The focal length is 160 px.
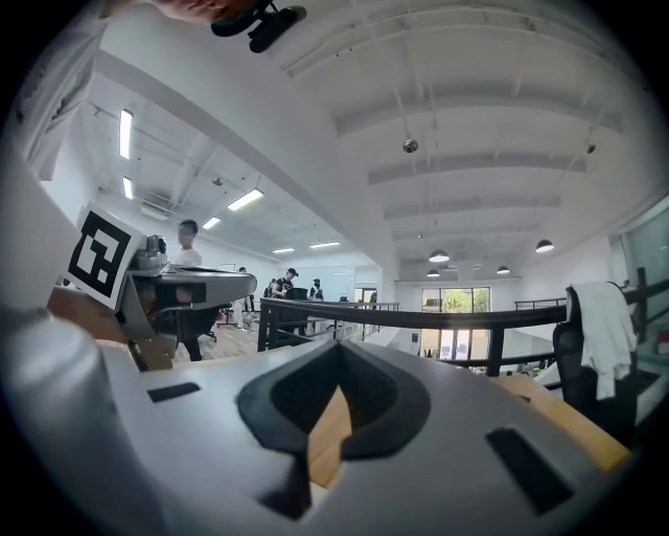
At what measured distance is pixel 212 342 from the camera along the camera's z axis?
2187 mm

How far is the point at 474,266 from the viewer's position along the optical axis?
443.9 cm

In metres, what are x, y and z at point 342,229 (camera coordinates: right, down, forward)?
(0.050, -0.550, 2.518)

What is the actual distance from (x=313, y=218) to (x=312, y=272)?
1910mm

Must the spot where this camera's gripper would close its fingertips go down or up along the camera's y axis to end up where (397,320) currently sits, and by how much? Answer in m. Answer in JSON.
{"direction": "down", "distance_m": 0.224}

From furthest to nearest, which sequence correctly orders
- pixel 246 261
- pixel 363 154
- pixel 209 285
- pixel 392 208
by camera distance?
pixel 246 261
pixel 392 208
pixel 363 154
pixel 209 285

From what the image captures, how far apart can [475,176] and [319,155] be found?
312.5cm

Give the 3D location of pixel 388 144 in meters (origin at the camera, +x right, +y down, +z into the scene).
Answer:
(0.842, -2.038, 2.267)

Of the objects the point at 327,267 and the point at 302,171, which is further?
the point at 327,267

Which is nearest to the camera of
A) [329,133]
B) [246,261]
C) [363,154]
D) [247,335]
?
[329,133]

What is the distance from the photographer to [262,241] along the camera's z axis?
553.0cm

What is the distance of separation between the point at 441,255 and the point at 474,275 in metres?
2.663

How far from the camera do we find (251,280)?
0.143 m

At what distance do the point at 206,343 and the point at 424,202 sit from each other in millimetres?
5494

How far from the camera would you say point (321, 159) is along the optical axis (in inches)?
70.80

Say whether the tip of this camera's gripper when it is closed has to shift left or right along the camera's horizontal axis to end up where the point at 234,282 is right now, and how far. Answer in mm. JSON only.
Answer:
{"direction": "left", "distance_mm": 88}

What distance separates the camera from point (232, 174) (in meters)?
2.791

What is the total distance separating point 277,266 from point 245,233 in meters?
1.685

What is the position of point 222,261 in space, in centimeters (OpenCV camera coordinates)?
(-400.2, -8.3, 465.6)

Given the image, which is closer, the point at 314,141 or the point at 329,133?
the point at 314,141

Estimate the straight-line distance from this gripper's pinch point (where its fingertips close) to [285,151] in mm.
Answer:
1736

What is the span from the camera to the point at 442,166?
2.425 metres

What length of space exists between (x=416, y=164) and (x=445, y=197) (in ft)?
3.981

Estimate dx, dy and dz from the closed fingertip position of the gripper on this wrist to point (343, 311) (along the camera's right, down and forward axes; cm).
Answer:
(3.0, 21.7, 76.2)

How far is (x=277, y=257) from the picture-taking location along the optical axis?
5.754 m

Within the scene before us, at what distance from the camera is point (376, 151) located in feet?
7.993

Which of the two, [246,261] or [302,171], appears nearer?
[302,171]
